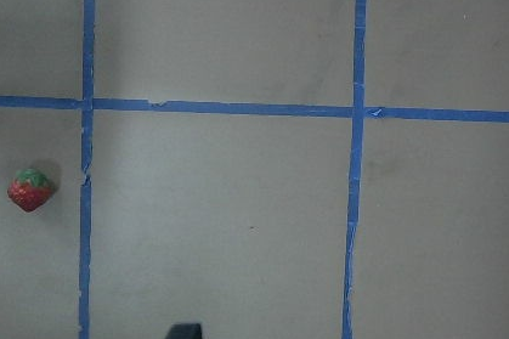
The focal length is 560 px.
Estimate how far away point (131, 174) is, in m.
0.51
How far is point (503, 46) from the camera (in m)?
0.51
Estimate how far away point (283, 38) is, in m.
0.51
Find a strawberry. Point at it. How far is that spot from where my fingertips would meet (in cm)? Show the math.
Where the fingertips would meet: at (371, 334), depth ~ 16.0 cm
Strawberry: at (30, 188), depth ~ 48.0 cm
Forward = object depth - fingertip depth = 48.0 - 16.0 = 32.0 cm
Right of the fingertips ~ -26.6 cm
Down from the fingertips ~ -0.8 cm
Total distance = sqrt(forward**2 + right**2 + down**2) = sqrt(32.0**2 + (-26.6)**2 + (-0.8)**2) = 41.6 cm
